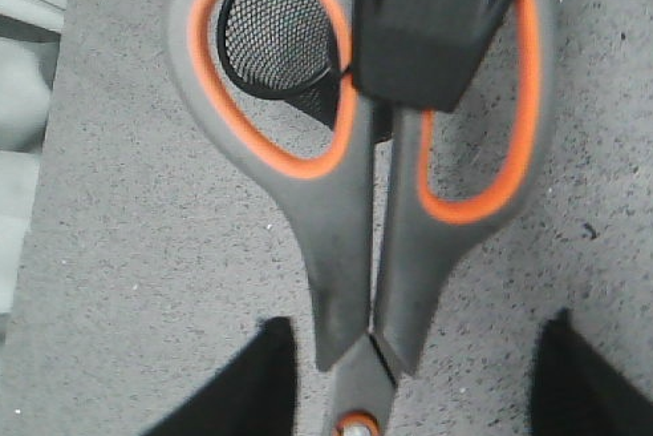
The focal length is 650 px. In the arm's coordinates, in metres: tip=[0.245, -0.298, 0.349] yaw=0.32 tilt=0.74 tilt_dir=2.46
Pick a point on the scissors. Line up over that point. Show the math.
Scissors: pixel (339, 273)
Spot straight below the gripper: (608, 357)
Gap right in the image ≈ -0.020 m
Gap up in the image ≈ 0.018 m
Image right, in the arm's axes = (cos(yaw), sin(yaw)) = (cos(0.32), sin(0.32)) = (0.949, 0.315)
Image up, in the arm's axes = (-sin(yaw), cos(yaw)) = (-0.315, 0.949)
Move = gap right × image right + gap up × image up = -0.020 × (0.949, 0.315) + 0.018 × (-0.315, 0.949) = (-0.025, 0.011) m
Target = tip + move = (0.245, -0.298) + (-0.025, 0.011) = (0.220, -0.287) m
Distance to move = √((-0.025)² + 0.011²) = 0.027 m
Already lined up (within 0.02 m)? 0.027 ≥ 0.02, so no
